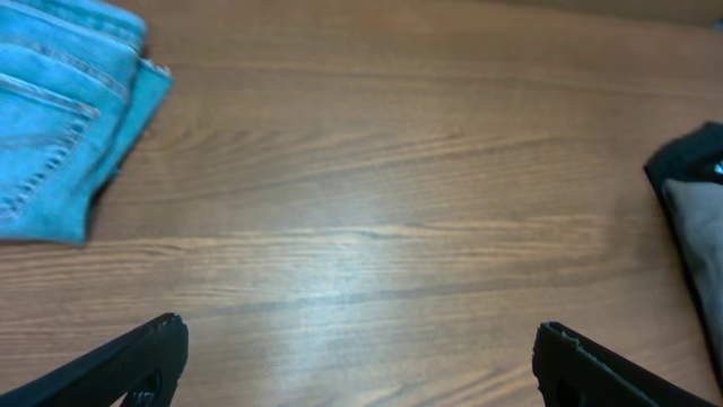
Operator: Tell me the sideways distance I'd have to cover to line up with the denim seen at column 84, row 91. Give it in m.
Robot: Close to 0.259 m left.
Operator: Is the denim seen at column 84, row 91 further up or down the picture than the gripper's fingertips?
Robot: In the picture, the denim seen at column 84, row 91 appears further up.
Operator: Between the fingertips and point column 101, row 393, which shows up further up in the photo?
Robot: The fingertips are further up in the photo.
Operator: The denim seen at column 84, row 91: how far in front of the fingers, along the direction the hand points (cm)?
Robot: About 27.9 cm along the axis.
